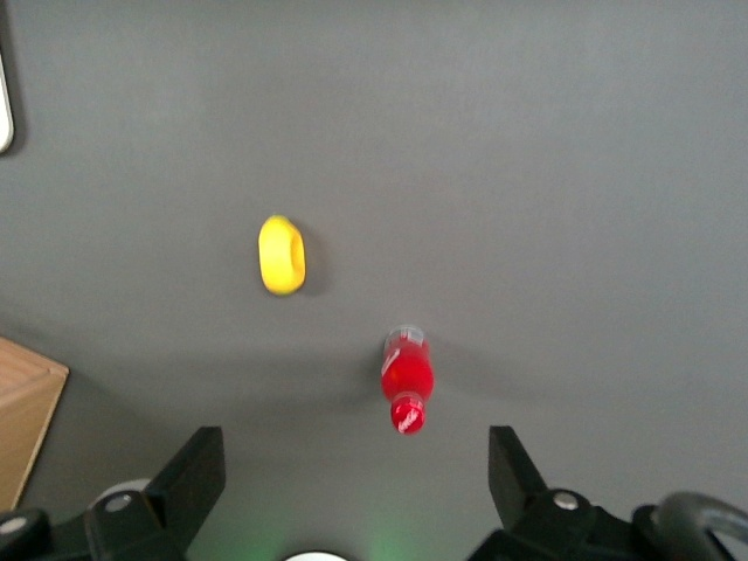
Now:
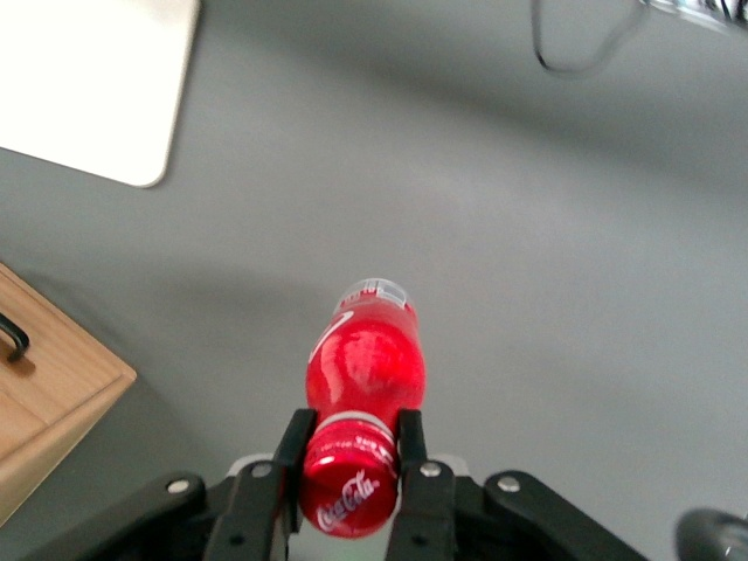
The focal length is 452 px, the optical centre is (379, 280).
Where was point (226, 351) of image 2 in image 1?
[151, 315]
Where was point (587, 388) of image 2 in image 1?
[593, 232]
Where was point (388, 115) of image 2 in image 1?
out of view
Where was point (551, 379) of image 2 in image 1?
[541, 234]
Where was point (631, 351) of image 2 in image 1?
[634, 166]
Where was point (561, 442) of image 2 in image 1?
[584, 311]
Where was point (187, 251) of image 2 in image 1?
[72, 214]
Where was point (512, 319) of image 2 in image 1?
[465, 173]
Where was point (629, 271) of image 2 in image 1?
[593, 63]
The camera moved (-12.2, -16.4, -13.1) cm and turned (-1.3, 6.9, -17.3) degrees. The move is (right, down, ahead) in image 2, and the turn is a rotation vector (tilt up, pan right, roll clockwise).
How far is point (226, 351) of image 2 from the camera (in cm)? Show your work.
Match in image 1: (151, 315)
Lens distortion: small
With the camera's turn undone = (151, 315) rotated by (1.3, -6.9, 17.3) degrees = (80, 224)
Parallax in x = 80 - 226 = -146 px
Pixels from centre = 80 - 379 = -299 px
Depth = (focal length * move right - pixels from centre * move ahead) / parallax = (452 * (-12.2) - (-299) * (-13.1)) / (-146) = (-5514.4 - 3916.9) / (-146) = -9431.3 / (-146) = 64.6 cm
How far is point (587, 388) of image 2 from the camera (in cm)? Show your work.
Match in image 1: (593, 232)
Lens distortion: small
With the camera's turn undone = (593, 232) rotated by (1.3, -6.9, 17.3) degrees = (536, 279)
Parallax in y = 279 - 388 = -109 px
Pixels from centre = 279 - 280 = -1 px
Depth = (focal length * move down - pixels from centre * move ahead) / parallax = (452 * (-16.4) - (-1) * (-13.1)) / (-109) = (-7412.8 - 13.1) / (-109) = -7425.9 / (-109) = 68.1 cm
